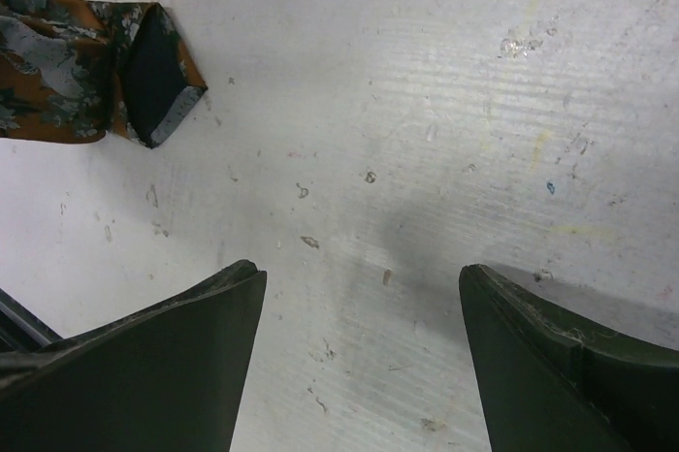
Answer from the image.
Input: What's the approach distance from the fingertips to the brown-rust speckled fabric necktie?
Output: 131 mm
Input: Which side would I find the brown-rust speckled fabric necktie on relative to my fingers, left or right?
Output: left
